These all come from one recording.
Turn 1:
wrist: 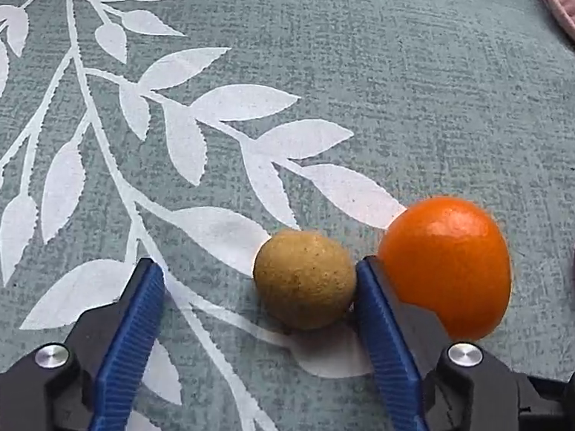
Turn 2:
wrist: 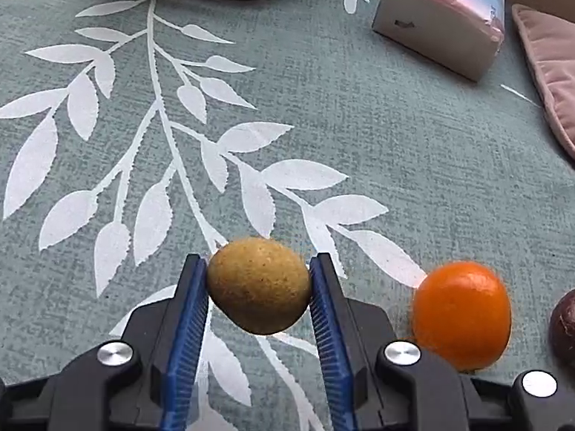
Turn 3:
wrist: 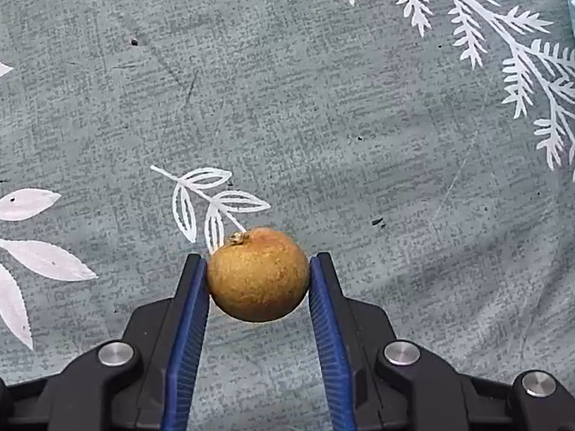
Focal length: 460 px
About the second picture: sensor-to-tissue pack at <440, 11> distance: 286 millimeters
